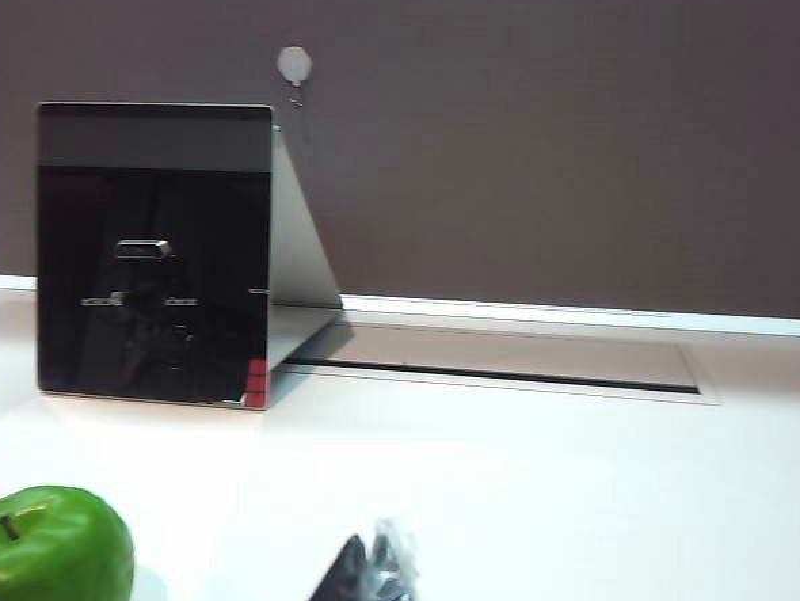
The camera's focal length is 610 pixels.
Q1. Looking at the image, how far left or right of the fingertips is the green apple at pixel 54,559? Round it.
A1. left by 0.14 meters

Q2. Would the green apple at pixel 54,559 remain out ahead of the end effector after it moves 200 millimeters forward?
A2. no

